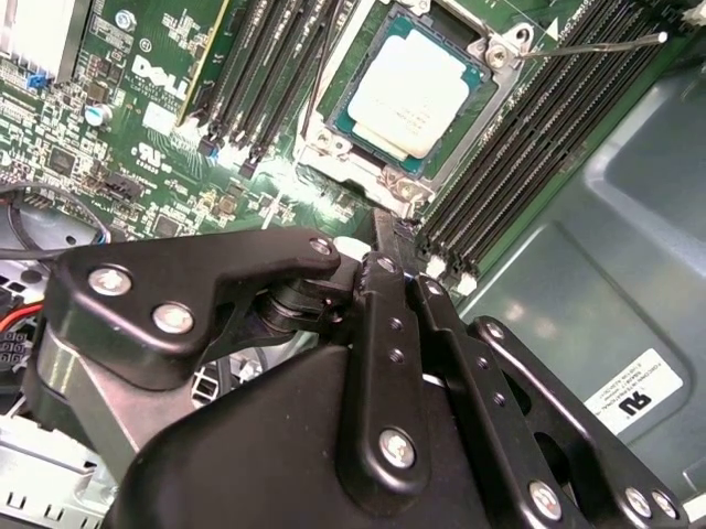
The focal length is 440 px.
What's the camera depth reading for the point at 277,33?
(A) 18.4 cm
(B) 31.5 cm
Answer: (A)
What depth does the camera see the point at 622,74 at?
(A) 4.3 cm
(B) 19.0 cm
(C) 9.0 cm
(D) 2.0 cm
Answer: (B)
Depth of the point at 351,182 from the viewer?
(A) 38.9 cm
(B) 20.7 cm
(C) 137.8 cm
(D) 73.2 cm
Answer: (B)
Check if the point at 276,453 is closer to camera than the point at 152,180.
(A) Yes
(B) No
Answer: (A)
